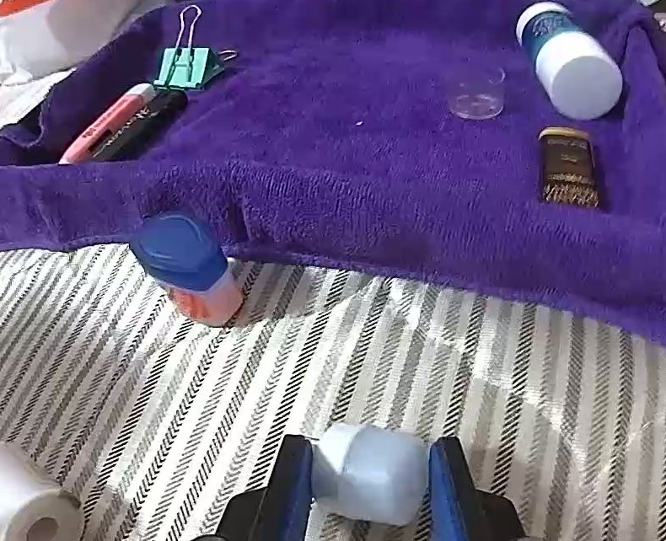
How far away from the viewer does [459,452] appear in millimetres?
107

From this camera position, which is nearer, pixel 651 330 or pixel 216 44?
pixel 651 330

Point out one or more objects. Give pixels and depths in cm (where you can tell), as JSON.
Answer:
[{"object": "small clear plastic cup", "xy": [475, 89]}, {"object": "small pale blue cylindrical container", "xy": [374, 474], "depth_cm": 10.9}, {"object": "dark brown tube", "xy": [568, 168], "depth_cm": 17.8}, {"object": "purple towel", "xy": [359, 152], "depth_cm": 22.0}]

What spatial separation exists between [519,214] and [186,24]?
0.305 meters

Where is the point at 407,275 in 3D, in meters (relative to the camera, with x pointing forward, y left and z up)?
(0.169, -0.024, -0.001)

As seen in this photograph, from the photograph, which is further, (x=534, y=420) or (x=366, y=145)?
(x=366, y=145)

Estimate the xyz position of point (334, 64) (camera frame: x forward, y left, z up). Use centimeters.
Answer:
(28.6, 0.1, 12.0)

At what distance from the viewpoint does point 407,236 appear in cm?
14.8

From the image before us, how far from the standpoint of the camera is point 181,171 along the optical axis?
17.0cm

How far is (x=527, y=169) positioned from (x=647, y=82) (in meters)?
0.073

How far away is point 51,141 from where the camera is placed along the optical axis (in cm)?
25.8

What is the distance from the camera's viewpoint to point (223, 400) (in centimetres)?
15.2

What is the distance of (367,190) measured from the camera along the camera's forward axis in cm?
14.8

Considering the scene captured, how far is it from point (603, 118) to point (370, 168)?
11.5cm

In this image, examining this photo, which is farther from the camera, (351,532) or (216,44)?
(216,44)

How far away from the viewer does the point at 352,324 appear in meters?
0.164

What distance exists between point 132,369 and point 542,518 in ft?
0.446

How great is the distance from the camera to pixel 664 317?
0.129 metres
